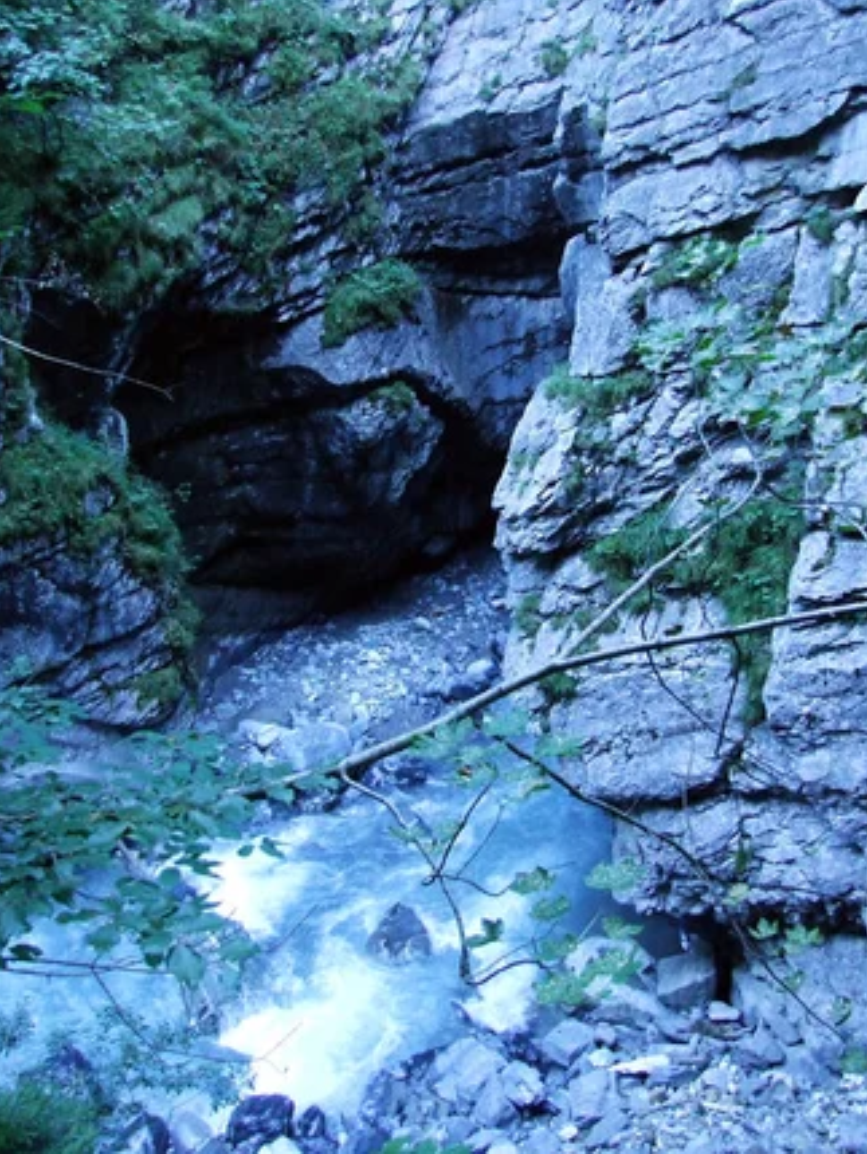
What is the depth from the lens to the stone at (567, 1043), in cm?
609.8
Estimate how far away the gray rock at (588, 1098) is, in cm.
557.8
